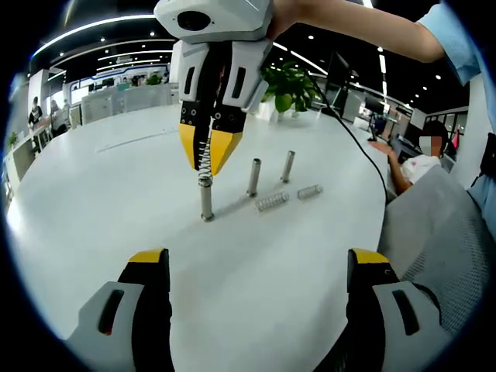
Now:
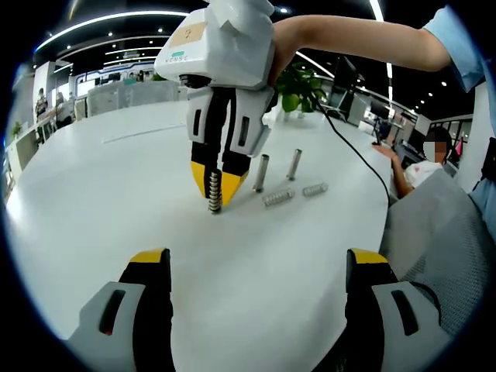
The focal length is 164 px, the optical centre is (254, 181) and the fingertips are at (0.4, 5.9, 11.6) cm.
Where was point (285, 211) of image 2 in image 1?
[281, 214]
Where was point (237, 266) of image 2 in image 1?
[234, 272]
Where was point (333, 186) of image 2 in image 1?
[329, 187]
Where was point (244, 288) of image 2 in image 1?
[242, 293]
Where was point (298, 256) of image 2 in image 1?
[294, 260]
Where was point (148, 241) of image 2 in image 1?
[146, 247]
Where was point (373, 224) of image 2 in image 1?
[372, 223]
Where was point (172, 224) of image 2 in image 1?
[169, 230]
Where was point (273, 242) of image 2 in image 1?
[268, 247]
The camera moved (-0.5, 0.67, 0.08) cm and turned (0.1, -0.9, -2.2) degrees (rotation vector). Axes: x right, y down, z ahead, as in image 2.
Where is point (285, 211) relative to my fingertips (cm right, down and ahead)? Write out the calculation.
In image 1: (281, 214)
Lens distortion: small
Corrected for the turn = (281, 214) rotated by (-0.1, 0.9, 2.2) degrees = (282, 215)
Parallax in y = 215 − 211 = 4 px, too small to triangulate
Estimated depth ≈ 22.5 cm
Right of the camera ≈ 4.4 cm
Down from the camera ≈ 4.2 cm
Offset = (right, down, depth) − fingertips = (4.4, 4.2, 22.5) − (0.4, 5.9, 11.6) = (4.0, -1.7, 10.9) cm
If I closed now, would that point be between the fingertips? no
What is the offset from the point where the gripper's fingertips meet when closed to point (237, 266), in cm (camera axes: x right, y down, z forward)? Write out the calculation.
In image 1: (234, 272)
Lens distortion: too large to triangulate
Estimated depth ≈ 14.4 cm
Right of the camera ≈ -1.7 cm
Down from the camera ≈ 8.4 cm
Offset = (right, down, depth) − fingertips = (-1.7, 8.4, 14.4) − (0.4, 5.9, 11.6) = (-2.1, 2.5, 2.8) cm
If I closed now, would that point be between the fingertips? no
